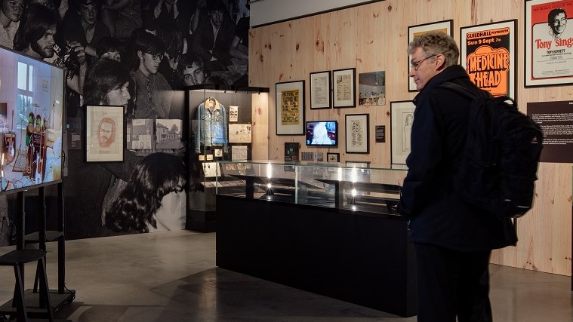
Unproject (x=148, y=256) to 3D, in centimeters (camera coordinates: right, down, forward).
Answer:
(-172, 118, 776)

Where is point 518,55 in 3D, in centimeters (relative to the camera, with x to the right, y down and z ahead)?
(257, -119, 757)

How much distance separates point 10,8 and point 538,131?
7.17 m

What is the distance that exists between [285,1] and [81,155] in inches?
163

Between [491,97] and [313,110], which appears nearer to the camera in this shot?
[491,97]

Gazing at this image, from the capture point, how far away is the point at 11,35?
807 centimetres

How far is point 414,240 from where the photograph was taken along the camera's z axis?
3.29 metres

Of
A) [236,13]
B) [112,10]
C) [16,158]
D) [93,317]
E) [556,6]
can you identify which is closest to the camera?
[16,158]

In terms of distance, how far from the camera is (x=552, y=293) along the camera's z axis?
20.7ft

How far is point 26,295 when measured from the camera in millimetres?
5053

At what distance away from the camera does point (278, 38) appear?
10528 millimetres

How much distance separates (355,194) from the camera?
5668 millimetres

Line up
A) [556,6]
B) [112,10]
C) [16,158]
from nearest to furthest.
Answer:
[16,158] → [556,6] → [112,10]

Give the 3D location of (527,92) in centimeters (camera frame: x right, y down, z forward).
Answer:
(265, -77, 754)

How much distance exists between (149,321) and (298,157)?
18.4 feet

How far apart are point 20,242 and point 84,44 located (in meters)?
4.90

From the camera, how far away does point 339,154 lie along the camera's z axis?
379 inches

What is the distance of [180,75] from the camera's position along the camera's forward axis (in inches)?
394

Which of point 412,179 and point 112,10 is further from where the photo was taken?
point 112,10

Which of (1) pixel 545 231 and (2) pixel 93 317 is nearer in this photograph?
(2) pixel 93 317

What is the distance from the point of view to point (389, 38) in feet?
28.9

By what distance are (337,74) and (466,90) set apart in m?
6.42

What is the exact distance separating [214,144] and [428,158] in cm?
715
